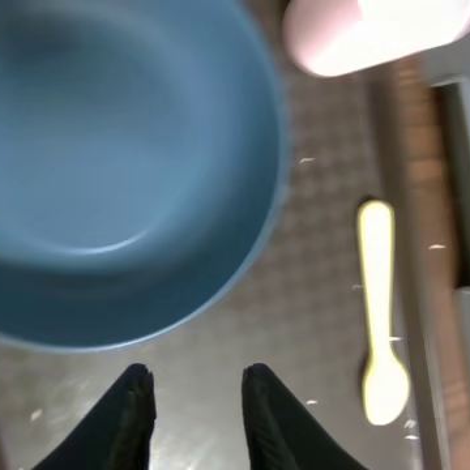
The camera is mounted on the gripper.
the spoon at 387,384 side relative to gripper (left/right):
Right.
the spoon at 387,384 camera distance:
30 cm.
